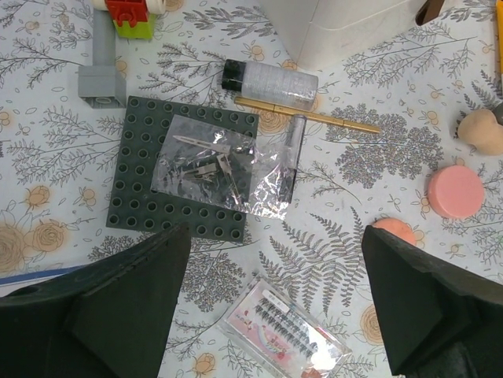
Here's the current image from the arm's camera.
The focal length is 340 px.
Question: If this photo were printed on thin paper and viewed from the printed side, on which side would the dark-grey baseplate be: left or right?
A) left
B) right
Answer: A

Question: Which way do you tap the dark-grey baseplate, left or right in this view, to close the gap between it and the pink disc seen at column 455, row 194?
A) left
B) right
Answer: B

Question: If one sentence says the pink disc is not left of centre and another says the pink disc is not right of centre, which sentence is wrong, the first or the second?
A) the first
B) the second
Answer: B

